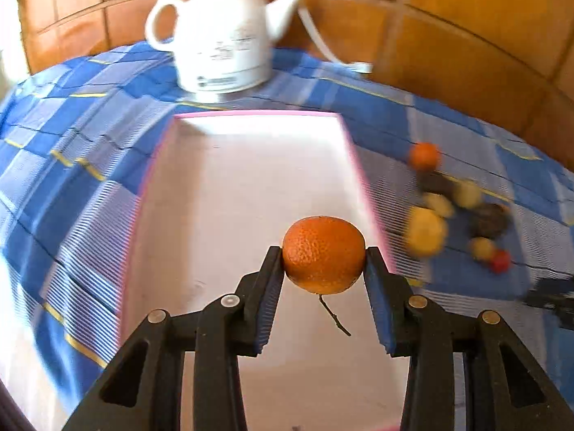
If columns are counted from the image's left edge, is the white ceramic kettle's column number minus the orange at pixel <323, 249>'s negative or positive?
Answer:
negative
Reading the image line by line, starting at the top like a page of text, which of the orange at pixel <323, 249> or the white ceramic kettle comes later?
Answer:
the orange
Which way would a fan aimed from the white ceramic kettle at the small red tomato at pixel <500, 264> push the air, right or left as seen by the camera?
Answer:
right
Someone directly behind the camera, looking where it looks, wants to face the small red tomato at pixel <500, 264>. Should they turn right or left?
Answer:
right
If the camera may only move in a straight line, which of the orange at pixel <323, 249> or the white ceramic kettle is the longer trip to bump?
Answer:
the white ceramic kettle
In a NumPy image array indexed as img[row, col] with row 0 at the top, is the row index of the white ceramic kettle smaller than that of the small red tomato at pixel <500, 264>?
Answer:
yes
